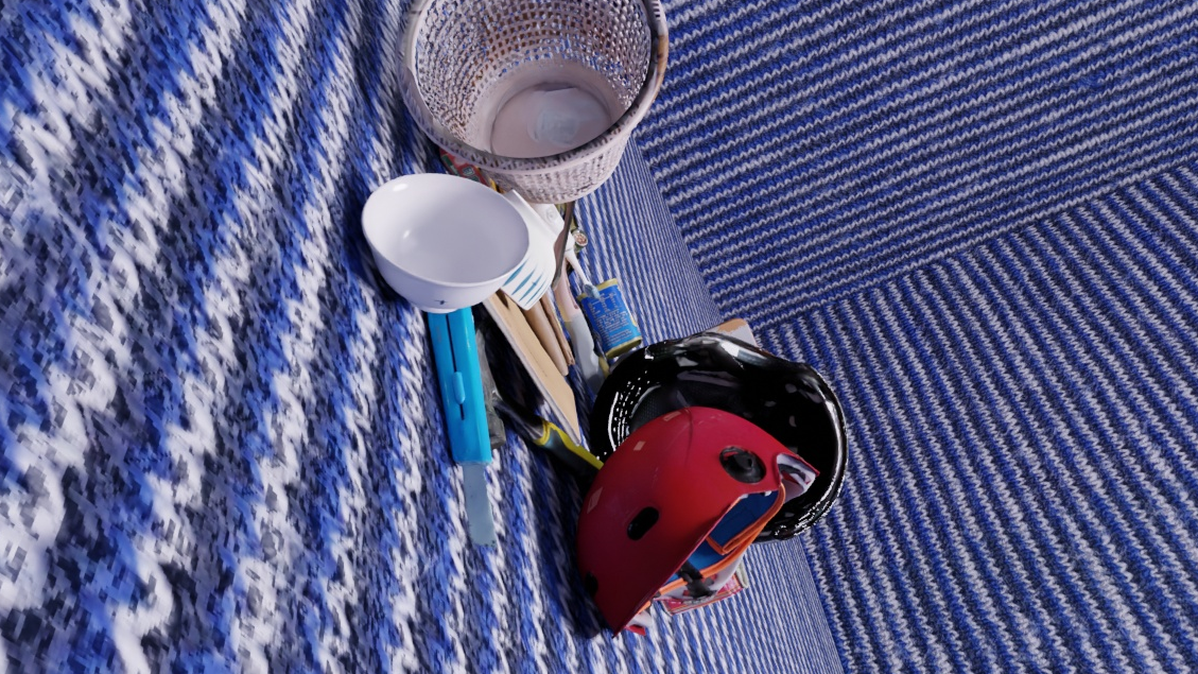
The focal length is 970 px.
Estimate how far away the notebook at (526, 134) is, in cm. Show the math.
Edge pixels: (529, 66), (558, 268)
Actual size ~ 22.6 cm
Size in pixels = sqrt((558 - 529)**2 + (268 - 66)**2) = 204 px
Depth = focal length * actual size / size in pixels = 970 * 22.6 / 204 = 107.5 cm
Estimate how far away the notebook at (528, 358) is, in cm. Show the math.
Edge pixels: (491, 295), (581, 437)
Actual size ~ 14.8 cm
Size in pixels = sqrt((581 - 491)**2 + (437 - 295)**2) = 168 px
Depth = focal length * actual size / size in pixels = 970 * 14.8 / 168 = 85.5 cm
